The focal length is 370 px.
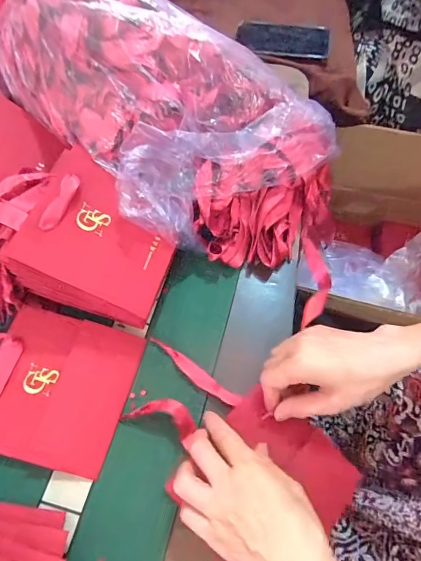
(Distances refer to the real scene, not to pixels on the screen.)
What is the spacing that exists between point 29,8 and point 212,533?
0.53 metres

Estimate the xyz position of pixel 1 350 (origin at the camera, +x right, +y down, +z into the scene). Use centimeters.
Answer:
(-21.7, 7.2, 40.0)

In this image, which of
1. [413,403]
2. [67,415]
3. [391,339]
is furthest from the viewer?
[413,403]

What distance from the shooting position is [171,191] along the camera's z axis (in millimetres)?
400

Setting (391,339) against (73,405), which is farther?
(73,405)

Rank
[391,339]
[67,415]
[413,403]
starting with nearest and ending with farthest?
[391,339], [67,415], [413,403]

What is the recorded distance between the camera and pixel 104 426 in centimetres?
38.0

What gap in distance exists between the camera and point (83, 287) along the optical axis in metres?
0.38

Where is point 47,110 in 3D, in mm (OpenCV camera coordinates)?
(-184, -194, 425)

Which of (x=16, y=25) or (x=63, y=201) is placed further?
(x=16, y=25)

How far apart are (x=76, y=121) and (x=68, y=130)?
1.7cm

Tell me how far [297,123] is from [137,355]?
30.5 cm

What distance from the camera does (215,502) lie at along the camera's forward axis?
0.29 metres

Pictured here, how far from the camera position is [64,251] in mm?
366

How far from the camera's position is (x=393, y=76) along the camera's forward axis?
2.410 ft

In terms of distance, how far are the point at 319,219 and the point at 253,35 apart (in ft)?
1.11

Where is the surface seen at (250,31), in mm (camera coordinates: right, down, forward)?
(65, -401, 589)

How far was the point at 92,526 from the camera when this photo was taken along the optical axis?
346mm

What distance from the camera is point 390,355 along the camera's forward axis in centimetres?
32.8

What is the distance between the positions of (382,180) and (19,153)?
673mm

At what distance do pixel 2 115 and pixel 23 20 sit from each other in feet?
0.34

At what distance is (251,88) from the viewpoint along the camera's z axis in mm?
398
